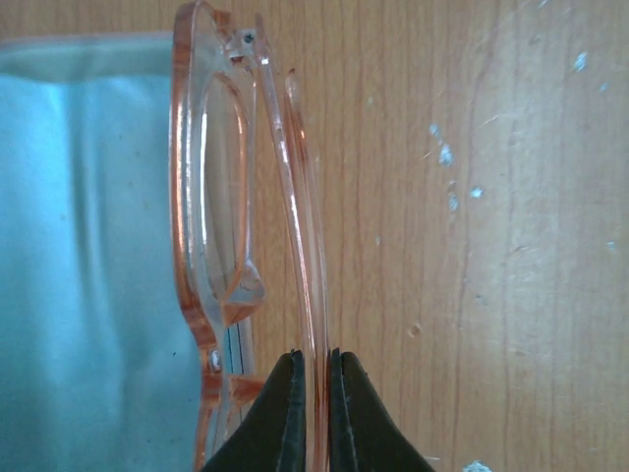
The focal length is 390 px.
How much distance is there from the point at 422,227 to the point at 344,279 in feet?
0.106

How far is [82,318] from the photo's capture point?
11.6cm

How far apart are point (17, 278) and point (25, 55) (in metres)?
0.066

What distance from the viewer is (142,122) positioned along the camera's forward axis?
0.383ft

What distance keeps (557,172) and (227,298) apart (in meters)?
0.123

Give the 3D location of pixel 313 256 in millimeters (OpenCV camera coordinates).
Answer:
(1, 6, 129)

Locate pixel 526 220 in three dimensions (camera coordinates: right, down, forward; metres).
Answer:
(0.076, -0.006, 0.136)

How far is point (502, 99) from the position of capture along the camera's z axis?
0.133 metres

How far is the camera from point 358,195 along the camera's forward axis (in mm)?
130

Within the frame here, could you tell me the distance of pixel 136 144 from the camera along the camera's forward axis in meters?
0.117

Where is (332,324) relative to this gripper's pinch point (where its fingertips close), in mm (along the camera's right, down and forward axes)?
(6, -5, 35)

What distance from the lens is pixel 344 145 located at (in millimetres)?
129

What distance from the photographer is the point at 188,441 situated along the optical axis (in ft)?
0.400

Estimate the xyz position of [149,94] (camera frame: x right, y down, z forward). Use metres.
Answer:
(-0.049, -0.043, 0.117)

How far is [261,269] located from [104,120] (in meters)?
0.066

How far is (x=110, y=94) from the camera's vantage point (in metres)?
0.115

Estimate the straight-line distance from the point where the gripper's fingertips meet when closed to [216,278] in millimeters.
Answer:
47

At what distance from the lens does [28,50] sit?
0.375 feet

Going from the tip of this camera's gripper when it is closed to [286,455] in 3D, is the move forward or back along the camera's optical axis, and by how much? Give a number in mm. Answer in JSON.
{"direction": "back", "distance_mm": 36}

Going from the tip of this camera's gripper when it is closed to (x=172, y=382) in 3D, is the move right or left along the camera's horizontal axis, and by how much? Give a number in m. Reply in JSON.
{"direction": "left", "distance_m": 0.045}

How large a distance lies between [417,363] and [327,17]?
121mm
